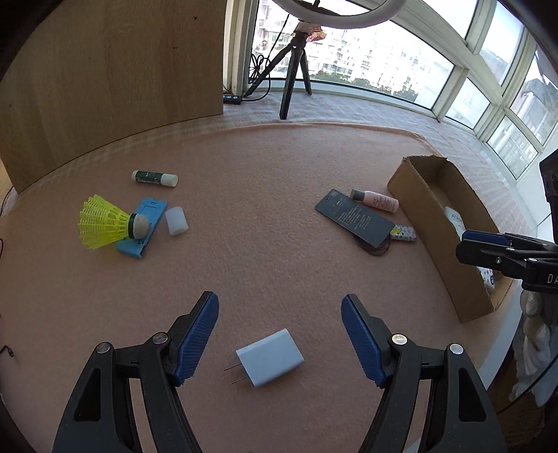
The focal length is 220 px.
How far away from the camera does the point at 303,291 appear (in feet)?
0.72

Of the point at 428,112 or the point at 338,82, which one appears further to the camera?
the point at 428,112

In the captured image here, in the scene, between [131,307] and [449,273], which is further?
[449,273]

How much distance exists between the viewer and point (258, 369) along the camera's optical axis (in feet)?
0.49

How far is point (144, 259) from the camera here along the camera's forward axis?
209mm

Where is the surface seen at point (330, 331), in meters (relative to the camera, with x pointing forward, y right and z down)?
(0.200, 0.050, 0.096)

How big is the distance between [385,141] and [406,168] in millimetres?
195

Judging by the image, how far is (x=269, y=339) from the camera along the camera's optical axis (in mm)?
165

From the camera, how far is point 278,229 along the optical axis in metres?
0.26

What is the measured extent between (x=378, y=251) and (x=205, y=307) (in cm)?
22.6

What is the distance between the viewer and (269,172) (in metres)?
0.30

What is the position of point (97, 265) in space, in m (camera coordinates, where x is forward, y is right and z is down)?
(0.191, -0.225, 0.034)

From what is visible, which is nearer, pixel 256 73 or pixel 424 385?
pixel 424 385

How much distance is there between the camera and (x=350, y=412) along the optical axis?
15.4 centimetres

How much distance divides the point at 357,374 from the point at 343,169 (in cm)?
30.0

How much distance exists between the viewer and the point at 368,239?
0.25 meters

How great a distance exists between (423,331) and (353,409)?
0.13m

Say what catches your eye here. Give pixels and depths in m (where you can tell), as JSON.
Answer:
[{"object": "glue stick", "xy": [154, 178], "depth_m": 0.254}, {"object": "ring-light tripod", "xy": [293, 70]}, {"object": "white eraser", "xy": [176, 220], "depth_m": 0.229}, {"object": "yellow shuttlecock", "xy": [103, 223], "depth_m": 0.173}, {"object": "blue clip", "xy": [152, 209], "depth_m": 0.239}, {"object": "white plug charger", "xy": [269, 357], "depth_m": 0.156}]
